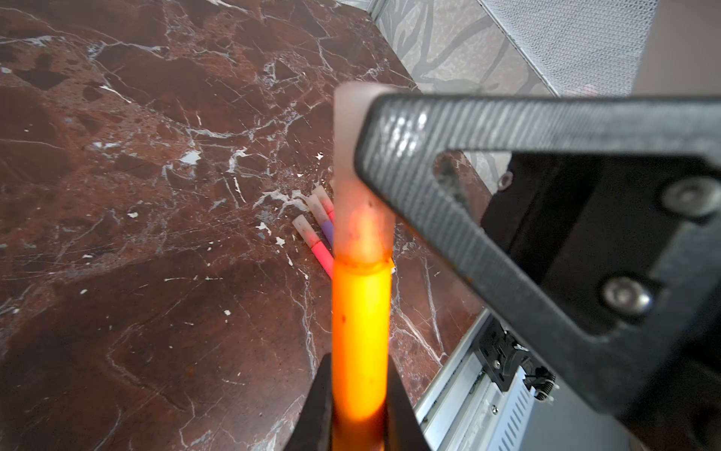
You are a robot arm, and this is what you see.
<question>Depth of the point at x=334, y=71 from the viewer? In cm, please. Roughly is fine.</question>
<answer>~48 centimetres</answer>
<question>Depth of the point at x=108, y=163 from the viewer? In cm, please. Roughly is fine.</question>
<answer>~23 centimetres</answer>
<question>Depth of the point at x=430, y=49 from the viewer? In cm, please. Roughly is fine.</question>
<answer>~68 centimetres</answer>
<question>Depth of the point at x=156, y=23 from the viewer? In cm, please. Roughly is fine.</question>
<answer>~32 centimetres</answer>
